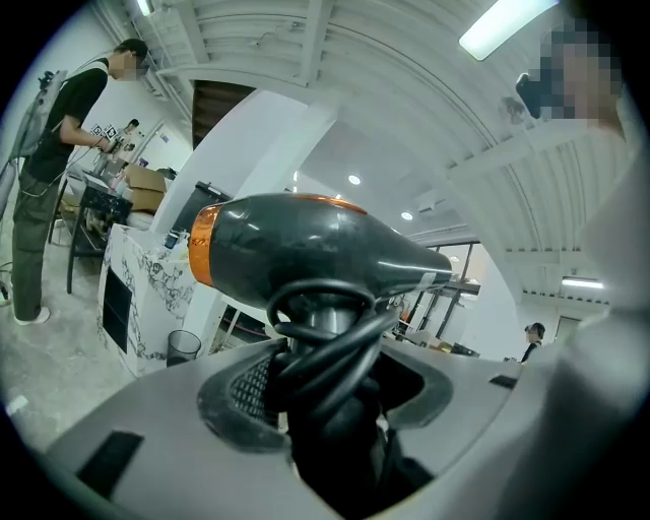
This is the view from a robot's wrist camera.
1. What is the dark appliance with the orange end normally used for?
It is a hair dryer, normally used to blow warm air to dry hair.
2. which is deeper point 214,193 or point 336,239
point 214,193
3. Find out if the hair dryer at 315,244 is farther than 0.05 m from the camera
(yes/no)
yes
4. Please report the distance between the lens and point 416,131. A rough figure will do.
roughly 1.15 m
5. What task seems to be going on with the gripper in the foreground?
The gripper seems to be picking up or handling a hair dryer with its cord wrapped around it.
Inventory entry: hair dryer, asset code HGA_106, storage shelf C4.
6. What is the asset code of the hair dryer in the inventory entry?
HGA_106
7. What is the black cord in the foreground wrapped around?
The black cord is wrapped around the handle of the hair dryer.
